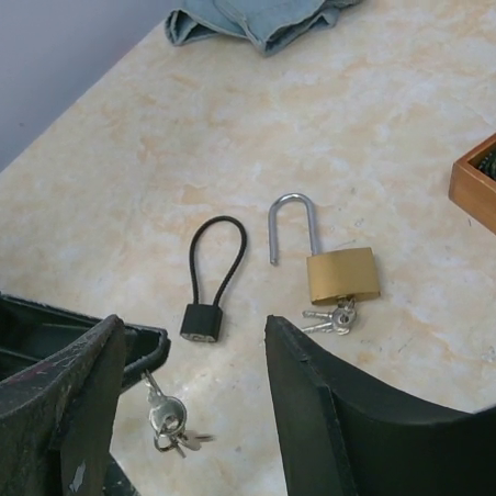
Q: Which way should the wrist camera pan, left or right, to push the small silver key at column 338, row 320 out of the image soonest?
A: left
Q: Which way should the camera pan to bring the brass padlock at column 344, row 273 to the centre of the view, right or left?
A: right
